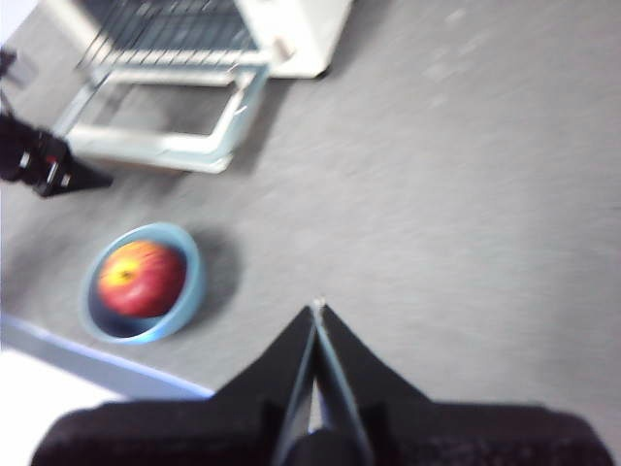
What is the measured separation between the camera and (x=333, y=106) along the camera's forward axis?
0.53m

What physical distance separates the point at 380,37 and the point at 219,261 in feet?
1.14

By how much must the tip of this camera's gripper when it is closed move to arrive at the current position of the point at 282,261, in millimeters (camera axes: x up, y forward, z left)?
(-5, 313, 36)

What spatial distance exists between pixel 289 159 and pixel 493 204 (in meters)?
0.23

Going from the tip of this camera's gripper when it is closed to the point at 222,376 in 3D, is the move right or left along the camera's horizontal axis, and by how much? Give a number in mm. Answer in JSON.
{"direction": "left", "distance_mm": 89}

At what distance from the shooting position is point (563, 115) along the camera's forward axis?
435 millimetres

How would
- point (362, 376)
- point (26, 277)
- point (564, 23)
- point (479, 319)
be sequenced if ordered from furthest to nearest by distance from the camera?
point (26, 277), point (564, 23), point (479, 319), point (362, 376)

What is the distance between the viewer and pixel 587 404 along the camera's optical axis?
1.051 feet

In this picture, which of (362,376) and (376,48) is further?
(376,48)

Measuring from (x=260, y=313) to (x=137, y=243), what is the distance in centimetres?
13.8

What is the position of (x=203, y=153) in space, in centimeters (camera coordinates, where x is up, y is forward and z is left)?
(8.9, 50.1, 13.2)

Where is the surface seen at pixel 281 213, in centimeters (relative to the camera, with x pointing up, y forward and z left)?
(2.0, 47.6, 4.0)

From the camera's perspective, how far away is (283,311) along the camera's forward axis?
421 millimetres

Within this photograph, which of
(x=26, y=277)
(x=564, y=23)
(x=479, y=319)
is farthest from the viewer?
(x=26, y=277)

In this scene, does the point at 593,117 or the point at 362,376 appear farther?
the point at 593,117

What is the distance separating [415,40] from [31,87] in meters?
0.63

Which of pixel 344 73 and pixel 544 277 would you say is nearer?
pixel 544 277

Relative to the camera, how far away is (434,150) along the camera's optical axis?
0.46 metres

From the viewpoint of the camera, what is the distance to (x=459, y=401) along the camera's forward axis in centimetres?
34.4

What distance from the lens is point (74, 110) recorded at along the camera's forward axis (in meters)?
0.60

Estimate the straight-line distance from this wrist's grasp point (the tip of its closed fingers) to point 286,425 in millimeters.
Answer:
58

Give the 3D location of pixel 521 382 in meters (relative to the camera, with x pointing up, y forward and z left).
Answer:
(-0.116, 0.339, -0.157)

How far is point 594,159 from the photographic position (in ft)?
1.33

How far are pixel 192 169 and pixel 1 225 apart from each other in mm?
285

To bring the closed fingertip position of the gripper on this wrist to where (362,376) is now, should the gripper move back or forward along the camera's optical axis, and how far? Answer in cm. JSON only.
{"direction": "back", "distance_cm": 4.6}

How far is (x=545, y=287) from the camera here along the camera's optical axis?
36.5cm

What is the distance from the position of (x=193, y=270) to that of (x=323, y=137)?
0.21 m
